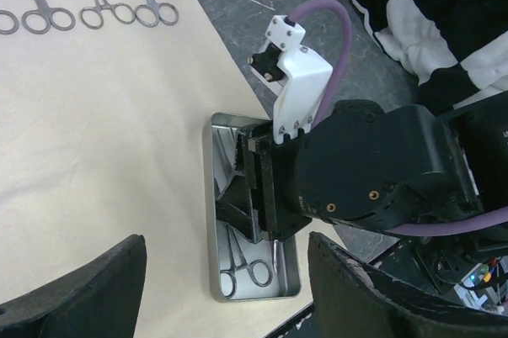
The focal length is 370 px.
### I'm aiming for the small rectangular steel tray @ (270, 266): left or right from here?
right

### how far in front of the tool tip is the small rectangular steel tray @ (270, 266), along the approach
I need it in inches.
4.3

